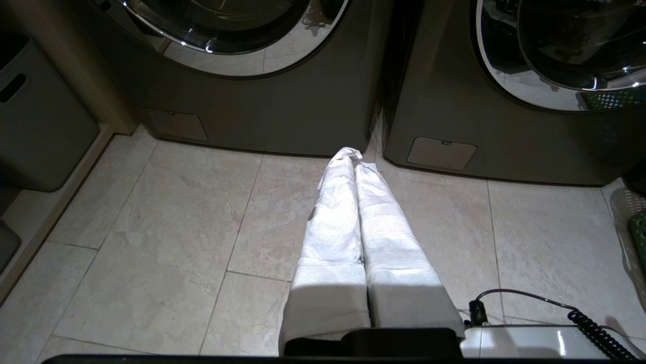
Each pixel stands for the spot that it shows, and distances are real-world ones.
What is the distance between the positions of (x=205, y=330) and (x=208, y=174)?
43.8 centimetres

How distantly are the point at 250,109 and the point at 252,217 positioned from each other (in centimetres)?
29.1

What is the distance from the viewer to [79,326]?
754mm

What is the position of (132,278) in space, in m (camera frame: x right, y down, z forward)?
(-0.474, 0.231, 0.814)

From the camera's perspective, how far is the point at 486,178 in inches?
38.49

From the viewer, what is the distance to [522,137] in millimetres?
802

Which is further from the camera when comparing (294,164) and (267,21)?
(294,164)

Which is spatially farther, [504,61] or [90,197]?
[90,197]

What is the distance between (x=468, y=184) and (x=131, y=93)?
3.213ft

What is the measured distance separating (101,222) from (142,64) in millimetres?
444

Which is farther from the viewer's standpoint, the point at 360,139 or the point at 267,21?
the point at 360,139

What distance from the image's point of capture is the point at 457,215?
35.90 inches

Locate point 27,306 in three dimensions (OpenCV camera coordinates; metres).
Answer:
(-0.706, 0.287, 0.777)

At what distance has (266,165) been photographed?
3.290ft

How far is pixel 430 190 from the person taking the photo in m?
0.957

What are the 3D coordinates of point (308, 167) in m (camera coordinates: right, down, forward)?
(-0.043, -0.058, 1.002)

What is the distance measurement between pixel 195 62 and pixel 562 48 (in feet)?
2.459

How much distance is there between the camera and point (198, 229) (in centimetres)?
88.5

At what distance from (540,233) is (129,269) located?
1.089 metres

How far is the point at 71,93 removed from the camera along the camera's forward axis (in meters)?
0.849

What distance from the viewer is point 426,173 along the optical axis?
990 millimetres
